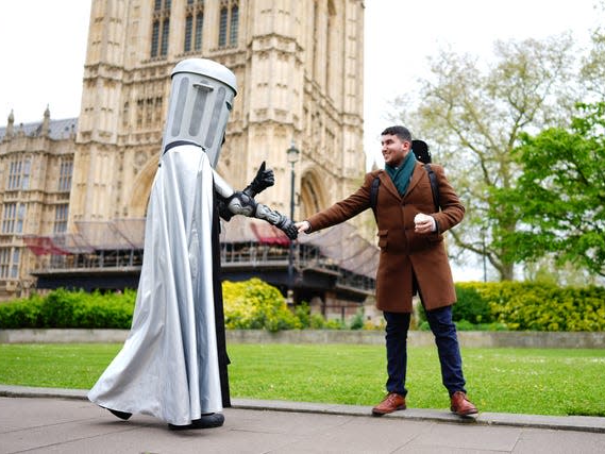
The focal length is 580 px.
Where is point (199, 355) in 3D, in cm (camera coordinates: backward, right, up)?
(-345, -61, -76)

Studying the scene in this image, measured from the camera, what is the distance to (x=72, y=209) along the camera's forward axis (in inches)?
1380

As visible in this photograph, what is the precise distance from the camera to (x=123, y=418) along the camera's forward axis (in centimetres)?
344

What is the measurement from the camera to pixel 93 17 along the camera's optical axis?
37.8 meters

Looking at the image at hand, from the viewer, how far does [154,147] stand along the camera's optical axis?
35.3m

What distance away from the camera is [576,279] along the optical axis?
42.0 m

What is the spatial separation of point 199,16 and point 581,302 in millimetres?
30475

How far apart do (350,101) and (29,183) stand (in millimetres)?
25920

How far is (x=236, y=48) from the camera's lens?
3489 cm

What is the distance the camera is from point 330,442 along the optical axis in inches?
111

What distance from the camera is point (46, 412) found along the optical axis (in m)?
3.62

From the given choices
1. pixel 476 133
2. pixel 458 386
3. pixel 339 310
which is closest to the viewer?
pixel 458 386

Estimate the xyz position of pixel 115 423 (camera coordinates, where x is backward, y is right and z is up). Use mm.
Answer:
(-3362, -1085, -1140)

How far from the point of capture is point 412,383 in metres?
5.26

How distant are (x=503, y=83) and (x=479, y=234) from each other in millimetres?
5764

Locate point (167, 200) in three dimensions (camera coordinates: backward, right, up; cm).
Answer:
(-367, -85, 17)

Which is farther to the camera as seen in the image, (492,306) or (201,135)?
(492,306)

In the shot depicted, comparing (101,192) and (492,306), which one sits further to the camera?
(101,192)

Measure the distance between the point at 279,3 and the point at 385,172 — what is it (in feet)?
102

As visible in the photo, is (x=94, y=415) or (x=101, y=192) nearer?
(x=94, y=415)

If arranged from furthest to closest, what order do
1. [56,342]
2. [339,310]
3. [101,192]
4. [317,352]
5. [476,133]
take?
[101,192]
[339,310]
[476,133]
[56,342]
[317,352]

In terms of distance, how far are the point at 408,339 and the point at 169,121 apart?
10.7 meters

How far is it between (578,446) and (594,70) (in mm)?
19044
